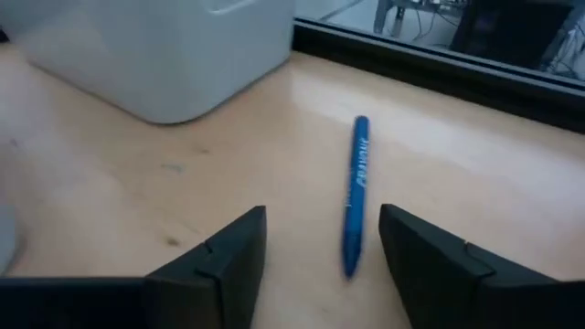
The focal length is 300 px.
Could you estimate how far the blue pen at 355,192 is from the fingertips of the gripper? Approximately 22 mm.
